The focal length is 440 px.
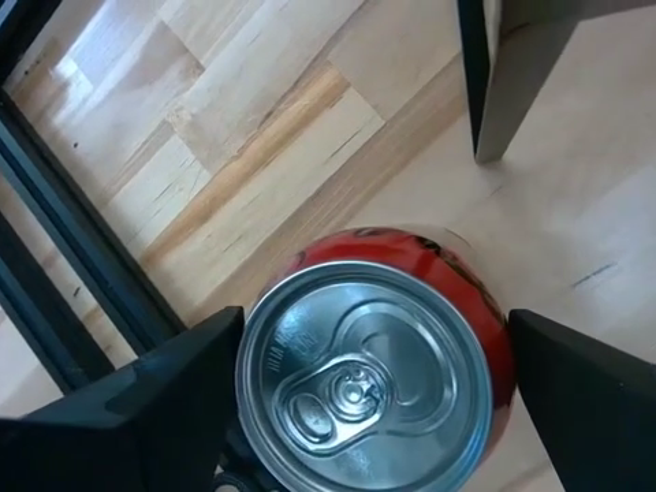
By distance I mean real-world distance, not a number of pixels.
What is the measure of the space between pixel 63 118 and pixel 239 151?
0.115 meters

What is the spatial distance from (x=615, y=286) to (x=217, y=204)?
19.0cm

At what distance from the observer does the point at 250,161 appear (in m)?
0.227

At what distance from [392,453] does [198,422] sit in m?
0.042

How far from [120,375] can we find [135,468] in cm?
1.6

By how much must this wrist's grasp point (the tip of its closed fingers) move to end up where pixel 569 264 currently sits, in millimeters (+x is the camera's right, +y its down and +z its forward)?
(91, -12, 78)

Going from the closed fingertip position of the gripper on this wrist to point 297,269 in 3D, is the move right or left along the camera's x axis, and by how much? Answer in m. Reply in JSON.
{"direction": "left", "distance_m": 0.019}

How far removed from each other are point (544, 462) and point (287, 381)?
0.160 metres

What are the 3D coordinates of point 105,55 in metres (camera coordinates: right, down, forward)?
(-0.123, -0.106, 0.247)

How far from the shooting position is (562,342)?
83mm

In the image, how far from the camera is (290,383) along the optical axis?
98 mm

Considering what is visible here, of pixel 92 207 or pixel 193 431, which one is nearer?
pixel 193 431

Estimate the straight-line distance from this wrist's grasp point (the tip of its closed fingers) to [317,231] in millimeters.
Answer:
114

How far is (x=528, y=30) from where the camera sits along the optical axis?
0.060 meters

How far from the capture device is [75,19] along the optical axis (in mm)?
251

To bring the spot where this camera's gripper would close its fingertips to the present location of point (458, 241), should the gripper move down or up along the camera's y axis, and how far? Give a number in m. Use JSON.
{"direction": "up", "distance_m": 0.022}

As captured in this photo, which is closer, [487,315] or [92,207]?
[487,315]

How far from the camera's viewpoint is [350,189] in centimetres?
21.3

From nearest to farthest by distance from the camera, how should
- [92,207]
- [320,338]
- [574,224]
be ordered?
[320,338] < [574,224] < [92,207]

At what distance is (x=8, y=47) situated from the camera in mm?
254

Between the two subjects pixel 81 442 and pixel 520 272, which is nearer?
pixel 81 442

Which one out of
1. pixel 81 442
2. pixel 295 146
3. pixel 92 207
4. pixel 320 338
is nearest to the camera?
pixel 81 442

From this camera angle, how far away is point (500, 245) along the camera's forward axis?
19.5 cm

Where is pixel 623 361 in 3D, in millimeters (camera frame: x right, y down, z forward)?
(51, 20, 75)

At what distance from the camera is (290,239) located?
0.733 feet

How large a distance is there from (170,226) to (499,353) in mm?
197

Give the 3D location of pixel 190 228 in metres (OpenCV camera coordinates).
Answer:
(-0.074, -0.009, 0.240)
